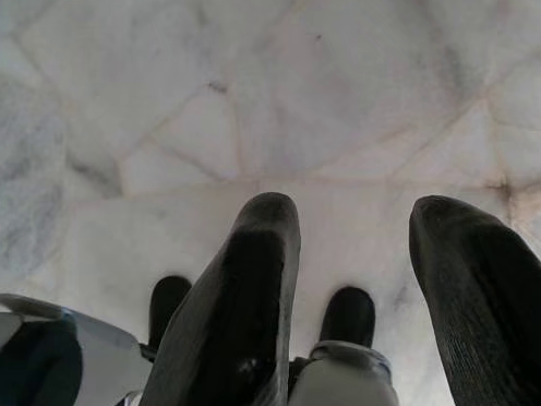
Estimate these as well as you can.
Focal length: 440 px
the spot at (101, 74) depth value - 73.7 cm
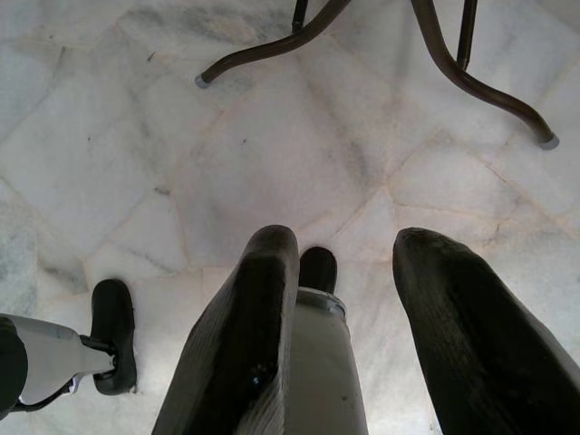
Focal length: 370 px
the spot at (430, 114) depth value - 65.4 cm
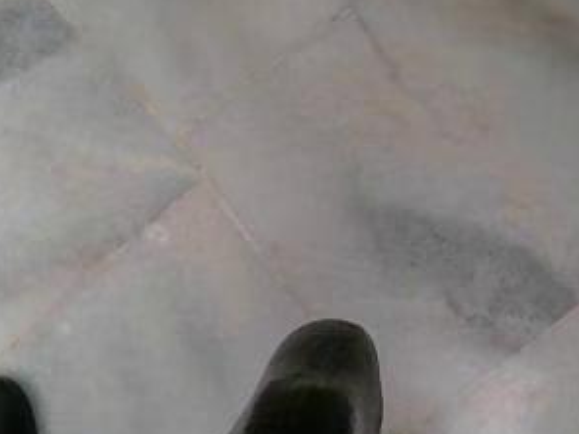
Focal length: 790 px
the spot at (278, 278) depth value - 66.5 cm
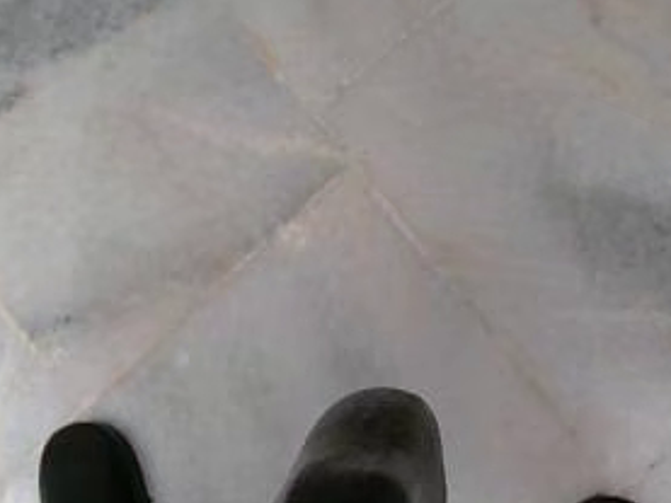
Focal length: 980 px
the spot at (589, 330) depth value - 61.2 cm
